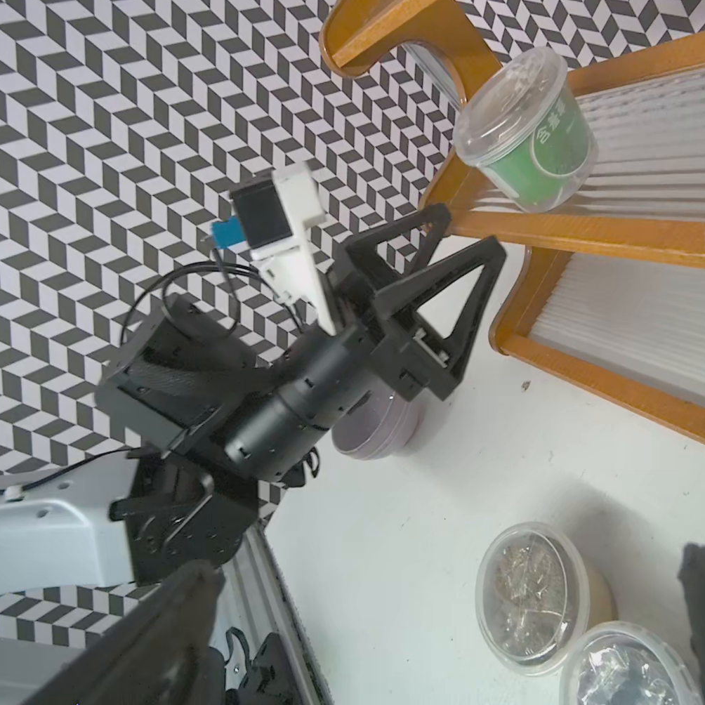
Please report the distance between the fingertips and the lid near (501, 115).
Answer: 9.5 inches in a straight line.
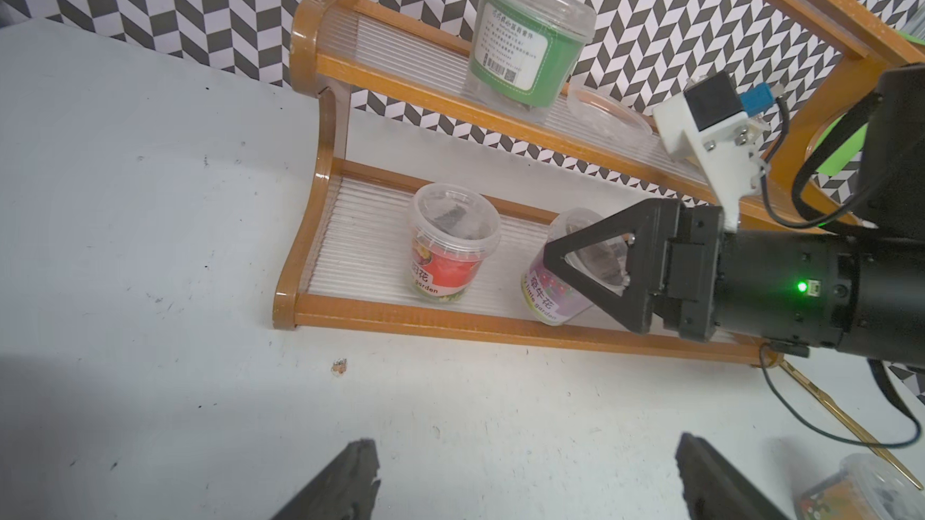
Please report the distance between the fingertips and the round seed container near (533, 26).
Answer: 7.9 inches in a straight line.
